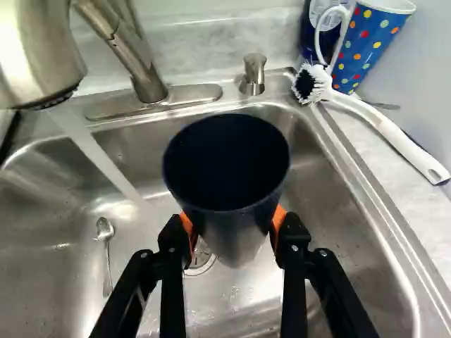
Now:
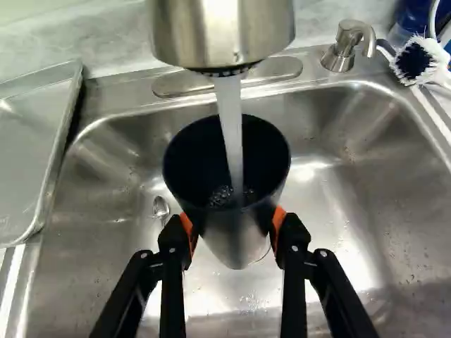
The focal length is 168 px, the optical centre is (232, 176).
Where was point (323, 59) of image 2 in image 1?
[240, 85]
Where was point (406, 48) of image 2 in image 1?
[300, 74]
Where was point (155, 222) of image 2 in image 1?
[98, 245]
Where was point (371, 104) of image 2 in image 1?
[281, 120]
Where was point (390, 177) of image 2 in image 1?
[305, 179]
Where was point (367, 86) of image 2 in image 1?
[275, 106]
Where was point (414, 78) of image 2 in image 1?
[307, 98]
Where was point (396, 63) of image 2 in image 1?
[295, 86]
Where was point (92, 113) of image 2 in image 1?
[23, 139]
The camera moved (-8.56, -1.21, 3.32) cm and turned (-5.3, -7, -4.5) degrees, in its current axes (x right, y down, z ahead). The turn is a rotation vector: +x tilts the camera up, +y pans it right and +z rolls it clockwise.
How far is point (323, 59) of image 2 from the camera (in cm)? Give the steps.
Match in image 1: (240, 85)
Lens distortion: small
Without the rotation = (240, 85) rotated by (5.3, 7, 4.5) degrees = (270, 64)
Parallax in x = 270 - 323 = -53 px
Pixels from centre = 270 - 232 = 38 px
Depth = (focal length × move right - pixels from centre × move ahead) / parallax = (168 × (-8.56) - 38 × 3.32) / (-53) = (-1438.08 - 126.16) / (-53) = -1564.24 / (-53) = 29.5 cm
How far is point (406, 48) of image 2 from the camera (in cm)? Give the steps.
Match in image 1: (300, 74)
Lens distortion: too large to triangulate
Depth by eye ≈ 24.0 cm
